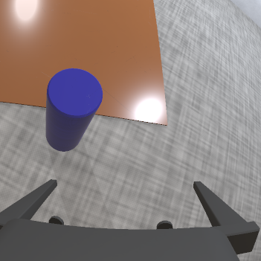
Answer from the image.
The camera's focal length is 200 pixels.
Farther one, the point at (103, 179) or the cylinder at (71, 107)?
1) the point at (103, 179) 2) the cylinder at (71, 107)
1

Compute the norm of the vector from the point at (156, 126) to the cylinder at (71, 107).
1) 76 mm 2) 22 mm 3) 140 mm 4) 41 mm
3

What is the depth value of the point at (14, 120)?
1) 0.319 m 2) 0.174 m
2

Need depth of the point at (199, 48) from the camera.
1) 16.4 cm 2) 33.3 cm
2

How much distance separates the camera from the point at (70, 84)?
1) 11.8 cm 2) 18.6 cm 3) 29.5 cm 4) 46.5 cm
1

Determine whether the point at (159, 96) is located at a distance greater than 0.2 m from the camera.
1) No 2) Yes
2

